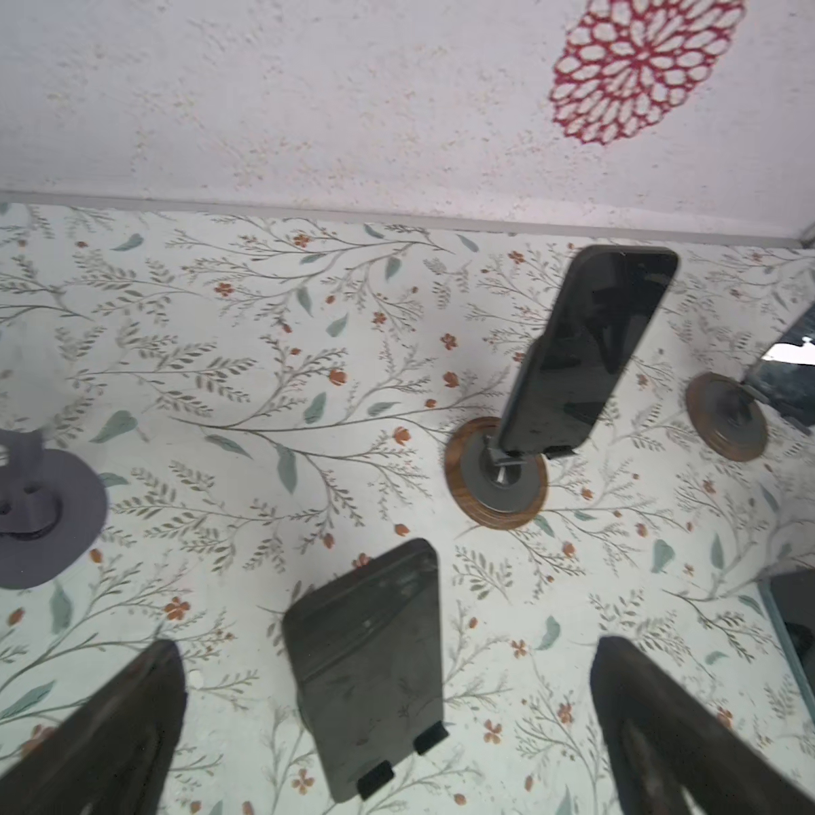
Should someone push the dark phone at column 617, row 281 leftward, as the camera sees it, to bring it within the gripper's reach?
Yes.
In a left-right mirrored copy of this photo, which side shows the dark phone, left or right?
Left.
